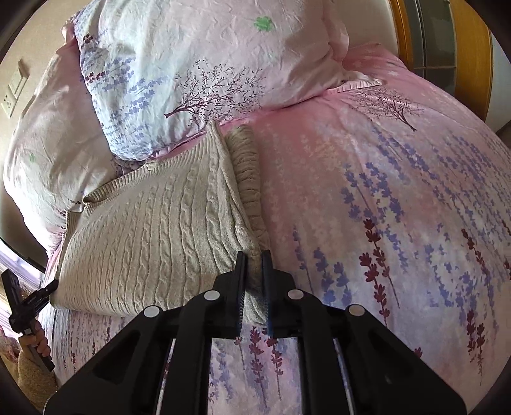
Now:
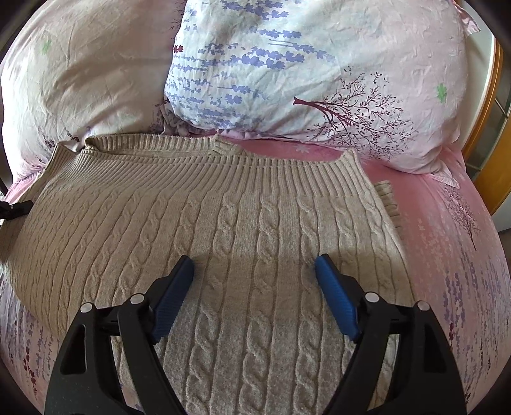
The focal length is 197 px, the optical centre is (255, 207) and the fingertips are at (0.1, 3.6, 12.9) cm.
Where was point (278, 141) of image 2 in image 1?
[187, 142]
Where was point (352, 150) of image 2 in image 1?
[211, 121]
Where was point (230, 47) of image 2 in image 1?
[121, 109]
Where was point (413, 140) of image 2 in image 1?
[264, 78]
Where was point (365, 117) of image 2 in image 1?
[211, 93]
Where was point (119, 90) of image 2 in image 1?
[87, 162]
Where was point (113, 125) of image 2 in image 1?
[94, 184]
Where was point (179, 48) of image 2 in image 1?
[101, 124]
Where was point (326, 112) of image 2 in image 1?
[187, 109]
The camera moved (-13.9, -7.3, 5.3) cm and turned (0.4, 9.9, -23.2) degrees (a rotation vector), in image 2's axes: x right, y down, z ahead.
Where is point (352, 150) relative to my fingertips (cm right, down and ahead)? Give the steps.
In image 1: (211, 121)
Lens distortion: too large to triangulate
Depth ≈ 17.0 cm
Right of the camera ≈ 9.5 cm
Down from the camera ≈ -5.6 cm
From the fingertips = (right, down, depth) − fingertips = (9.5, -5.6, 17.0) − (0.1, 3.6, 12.9) = (9.4, -9.2, 4.1) cm
Between the fingers? no
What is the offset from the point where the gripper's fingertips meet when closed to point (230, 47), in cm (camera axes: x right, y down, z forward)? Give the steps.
In image 1: (121, 109)
Lens distortion: too large to triangulate
Depth ≈ 13.7 cm
Right of the camera ≈ -2.3 cm
Down from the camera ≈ -15.0 cm
From the fingertips = (right, down, depth) − fingertips = (-2.3, -15.0, 13.7) − (0.1, 3.6, 12.9) = (-2.4, -18.6, 0.8) cm
Between the fingers? no
